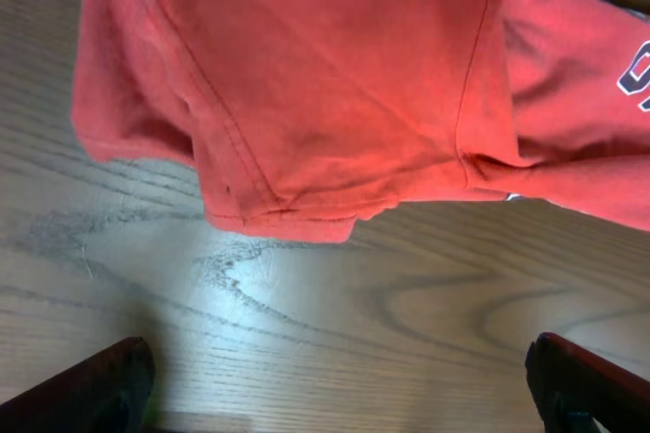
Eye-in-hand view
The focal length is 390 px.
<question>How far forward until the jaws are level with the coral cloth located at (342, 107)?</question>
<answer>4.8 in</answer>
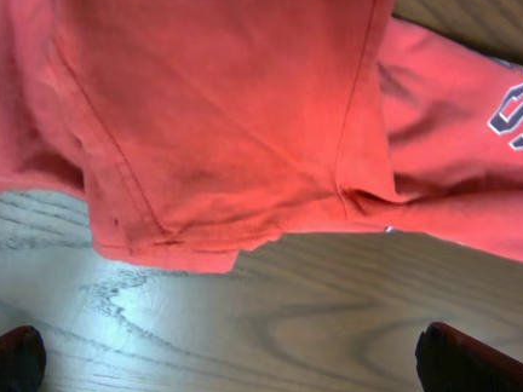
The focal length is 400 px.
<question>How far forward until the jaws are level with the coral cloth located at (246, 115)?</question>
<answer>4.9 in</answer>
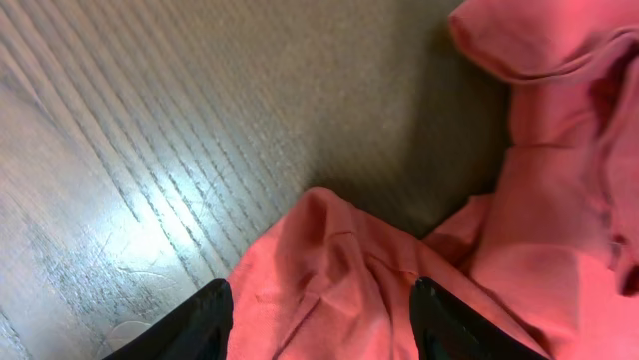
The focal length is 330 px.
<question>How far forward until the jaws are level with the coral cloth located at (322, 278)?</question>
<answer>1.0 in</answer>
